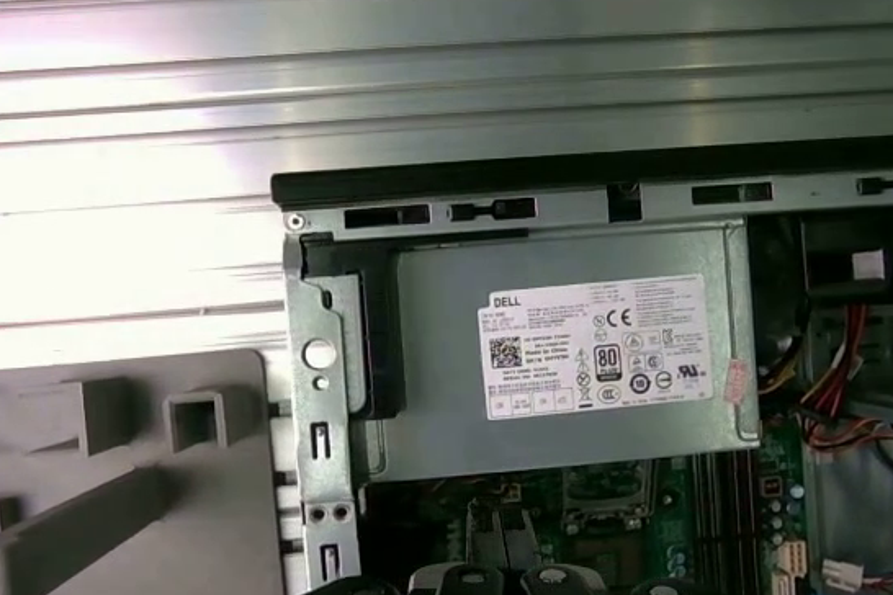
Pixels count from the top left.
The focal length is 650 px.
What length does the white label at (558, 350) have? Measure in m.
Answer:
0.077m.
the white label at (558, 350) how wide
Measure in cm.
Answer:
Maybe 4.2cm.
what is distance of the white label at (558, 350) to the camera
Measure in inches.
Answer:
Its depth is about 8.6in.
